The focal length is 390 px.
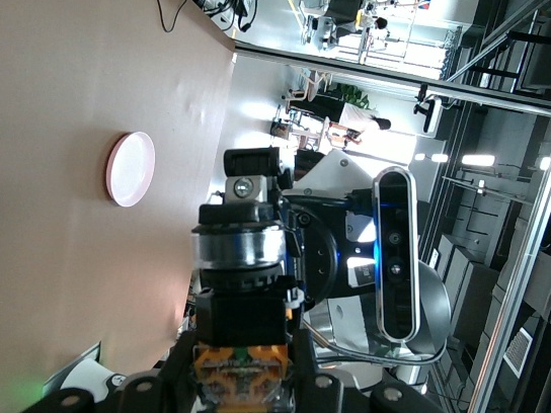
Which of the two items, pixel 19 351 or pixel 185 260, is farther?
pixel 185 260

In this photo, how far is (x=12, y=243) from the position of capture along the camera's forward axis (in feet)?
2.195

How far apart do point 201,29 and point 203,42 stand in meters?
0.042

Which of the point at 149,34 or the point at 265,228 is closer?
the point at 265,228

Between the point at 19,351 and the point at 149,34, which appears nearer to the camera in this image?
the point at 19,351

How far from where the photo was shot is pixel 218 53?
1363 millimetres

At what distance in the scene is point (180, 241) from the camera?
4.732 feet

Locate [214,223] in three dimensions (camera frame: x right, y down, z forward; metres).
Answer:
(-0.025, 0.007, 0.163)

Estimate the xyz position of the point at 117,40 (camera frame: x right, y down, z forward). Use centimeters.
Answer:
(-33.3, -35.0, 81.6)

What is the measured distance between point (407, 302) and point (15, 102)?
645mm

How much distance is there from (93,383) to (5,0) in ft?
2.626

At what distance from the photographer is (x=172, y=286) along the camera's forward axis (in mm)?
1472

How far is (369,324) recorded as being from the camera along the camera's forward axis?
359 mm

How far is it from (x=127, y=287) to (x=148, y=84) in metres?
0.569

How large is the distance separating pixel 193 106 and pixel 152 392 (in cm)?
123.9

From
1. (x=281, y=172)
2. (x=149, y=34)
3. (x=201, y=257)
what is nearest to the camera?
(x=201, y=257)

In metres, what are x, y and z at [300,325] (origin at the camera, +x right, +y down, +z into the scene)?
(0.013, 0.065, 0.215)

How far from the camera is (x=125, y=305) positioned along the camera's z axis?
113.1 centimetres

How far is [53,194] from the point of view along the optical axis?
740 mm

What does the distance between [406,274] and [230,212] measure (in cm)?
16.5

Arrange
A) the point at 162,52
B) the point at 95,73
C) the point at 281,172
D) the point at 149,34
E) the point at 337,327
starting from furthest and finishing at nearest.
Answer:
the point at 162,52, the point at 149,34, the point at 95,73, the point at 337,327, the point at 281,172

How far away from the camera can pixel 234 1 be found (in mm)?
1308

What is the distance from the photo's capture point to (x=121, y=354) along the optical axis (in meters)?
1.187
